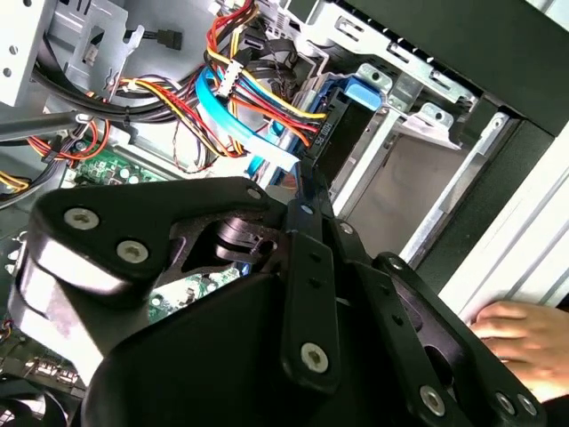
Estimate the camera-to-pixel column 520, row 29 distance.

142 millimetres

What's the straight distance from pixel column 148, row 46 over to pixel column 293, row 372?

307 millimetres

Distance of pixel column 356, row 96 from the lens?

159 millimetres

